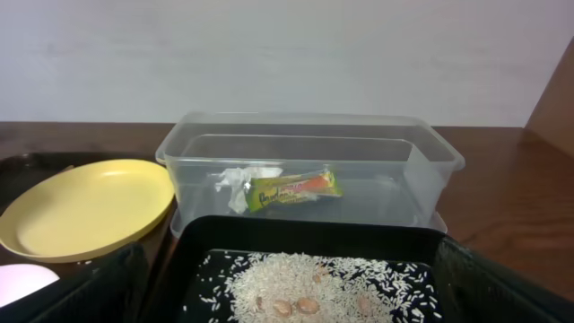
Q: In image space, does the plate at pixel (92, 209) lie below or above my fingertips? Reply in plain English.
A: The plate at pixel (92, 209) appears above the fingertips in the image.
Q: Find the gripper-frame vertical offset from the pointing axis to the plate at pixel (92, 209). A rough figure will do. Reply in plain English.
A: The up/down move of the end effector in its own frame that lines it up with the plate at pixel (92, 209) is 137 millimetres down.
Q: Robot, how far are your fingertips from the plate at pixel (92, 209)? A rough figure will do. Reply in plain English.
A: The plate at pixel (92, 209) is located 363 millimetres from the end effector's fingertips.
